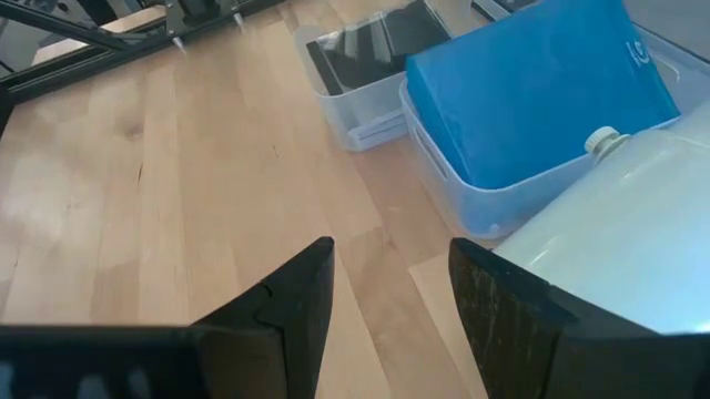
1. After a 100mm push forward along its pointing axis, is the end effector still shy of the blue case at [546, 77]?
yes
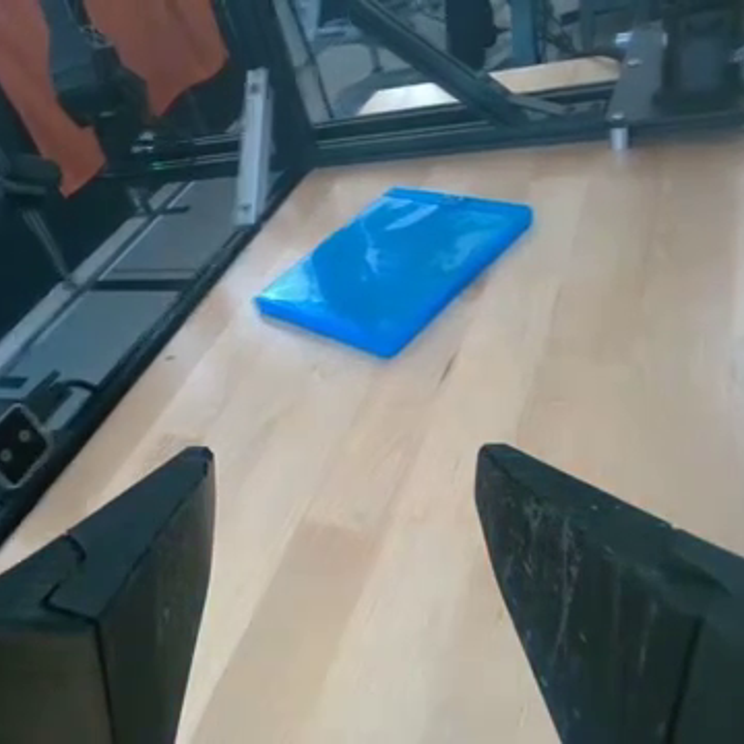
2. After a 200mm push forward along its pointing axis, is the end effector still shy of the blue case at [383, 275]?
yes
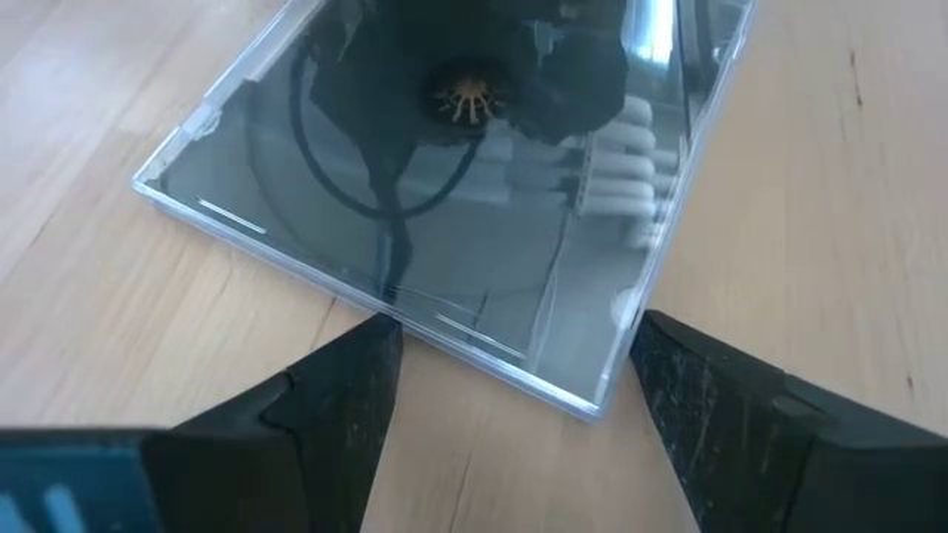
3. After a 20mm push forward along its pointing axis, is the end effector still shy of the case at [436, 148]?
yes
